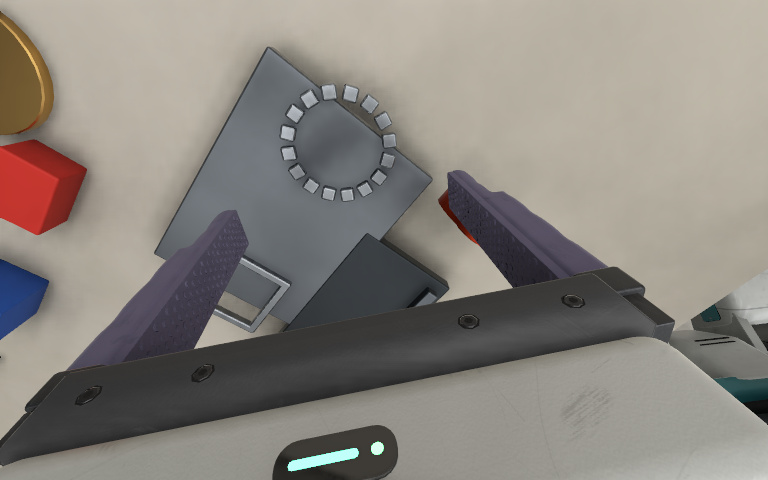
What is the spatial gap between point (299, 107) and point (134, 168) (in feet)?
0.508

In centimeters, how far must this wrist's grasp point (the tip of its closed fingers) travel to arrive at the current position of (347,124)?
7.5

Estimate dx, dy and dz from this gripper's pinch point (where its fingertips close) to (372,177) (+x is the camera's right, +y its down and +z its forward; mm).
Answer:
(14, -29, 51)

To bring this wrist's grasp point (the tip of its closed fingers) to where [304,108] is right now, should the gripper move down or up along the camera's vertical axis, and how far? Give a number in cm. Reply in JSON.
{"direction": "up", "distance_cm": 7.4}

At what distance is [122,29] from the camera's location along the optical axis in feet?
0.748

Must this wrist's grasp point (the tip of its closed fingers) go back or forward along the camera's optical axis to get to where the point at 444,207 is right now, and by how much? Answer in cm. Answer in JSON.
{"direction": "forward", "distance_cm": 2.0}

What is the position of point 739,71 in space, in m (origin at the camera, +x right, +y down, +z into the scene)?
(0.274, -0.130, 0.255)

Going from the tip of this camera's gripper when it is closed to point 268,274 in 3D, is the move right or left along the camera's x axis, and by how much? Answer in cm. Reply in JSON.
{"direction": "left", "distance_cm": 8.0}

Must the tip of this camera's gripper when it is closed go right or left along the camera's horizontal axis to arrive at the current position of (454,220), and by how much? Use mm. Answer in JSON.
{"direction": "right", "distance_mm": 70}

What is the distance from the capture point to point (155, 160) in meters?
0.270

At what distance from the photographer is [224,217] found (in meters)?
0.187

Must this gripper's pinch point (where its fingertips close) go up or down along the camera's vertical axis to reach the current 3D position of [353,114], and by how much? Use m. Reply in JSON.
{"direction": "up", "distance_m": 0.072}

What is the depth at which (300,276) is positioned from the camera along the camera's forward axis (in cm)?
30.3

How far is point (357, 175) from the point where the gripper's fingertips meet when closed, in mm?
63

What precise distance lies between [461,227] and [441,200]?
0.029 m

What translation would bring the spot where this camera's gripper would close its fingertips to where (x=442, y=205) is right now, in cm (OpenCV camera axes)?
(6.4, -0.4, 2.3)

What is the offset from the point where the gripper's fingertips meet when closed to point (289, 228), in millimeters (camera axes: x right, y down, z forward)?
(-57, 10, 74)

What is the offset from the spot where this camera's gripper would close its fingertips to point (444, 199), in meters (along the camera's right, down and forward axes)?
(0.065, -0.008, 0.024)

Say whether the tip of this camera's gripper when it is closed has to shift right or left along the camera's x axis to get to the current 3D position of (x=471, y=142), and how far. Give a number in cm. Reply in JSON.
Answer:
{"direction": "right", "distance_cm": 9.5}
